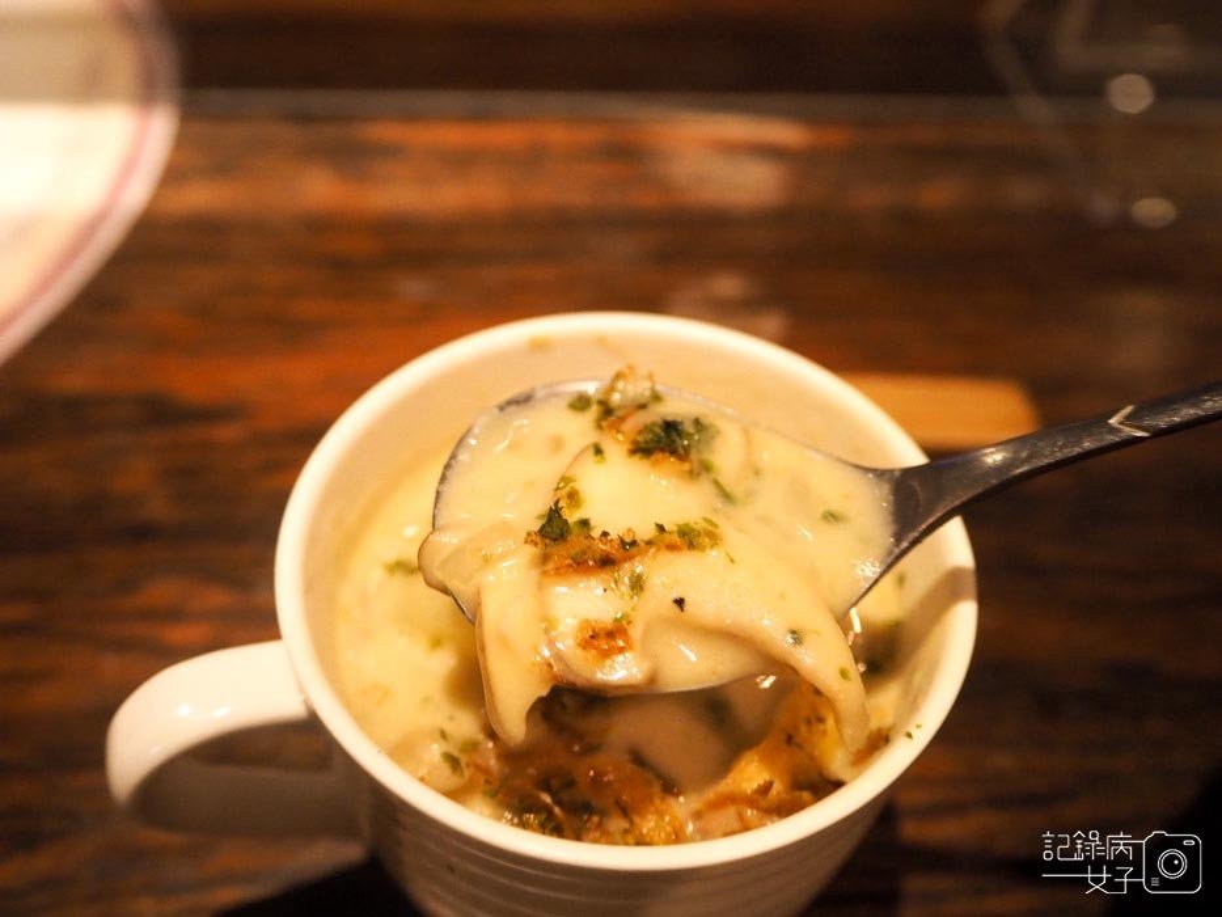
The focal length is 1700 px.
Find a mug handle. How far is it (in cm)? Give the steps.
Pixel: (211, 785)
Endpoints: (117, 714), (352, 798)
Apparent size = √((352 - 117)² + (798 - 714)²) = 250 px
Physical size ≈ 2.9 cm
Depth = focal length × physical size / apparent size = 1700 × 2.9 / 250 = 19.7 cm
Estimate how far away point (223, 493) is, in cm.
28.5
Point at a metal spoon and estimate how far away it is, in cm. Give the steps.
Pixel: (950, 472)
Endpoints: (439, 485), (1218, 413)
Apparent size = √((1218 - 439)² + (485 - 413)²) = 782 px
Physical size ≈ 9.7 cm
Depth = focal length × physical size / apparent size = 1700 × 9.7 / 782 = 21.1 cm
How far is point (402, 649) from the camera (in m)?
0.221
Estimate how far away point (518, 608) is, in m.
0.201
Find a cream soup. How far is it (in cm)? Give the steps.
Pixel: (622, 624)
Endpoints: (335, 616), (893, 628)
Apparent size = √((893 - 335)² + (628 - 616)²) = 558 px
Physical size ≈ 6.9 cm
Depth = focal length × physical size / apparent size = 1700 × 6.9 / 558 = 21.0 cm
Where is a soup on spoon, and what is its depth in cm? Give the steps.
Pixel: (651, 550)
Endpoints: (435, 527), (859, 578)
Apparent size = √((859 - 435)² + (578 - 527)²) = 427 px
Physical size ≈ 5.2 cm
Depth = focal length × physical size / apparent size = 1700 × 5.2 / 427 = 20.7 cm
